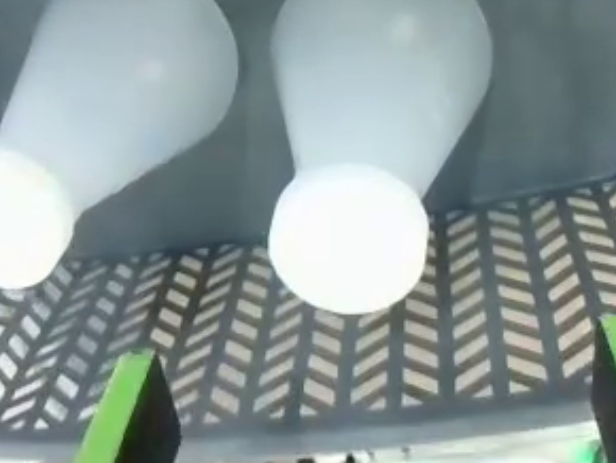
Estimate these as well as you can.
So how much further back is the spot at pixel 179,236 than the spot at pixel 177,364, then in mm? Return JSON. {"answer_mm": 68}
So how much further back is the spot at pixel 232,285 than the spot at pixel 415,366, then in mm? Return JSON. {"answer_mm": 68}
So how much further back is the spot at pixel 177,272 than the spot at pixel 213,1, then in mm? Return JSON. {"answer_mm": 58}
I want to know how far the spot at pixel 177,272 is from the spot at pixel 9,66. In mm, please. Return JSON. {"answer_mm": 120}
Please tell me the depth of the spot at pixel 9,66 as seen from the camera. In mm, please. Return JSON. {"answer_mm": 319}
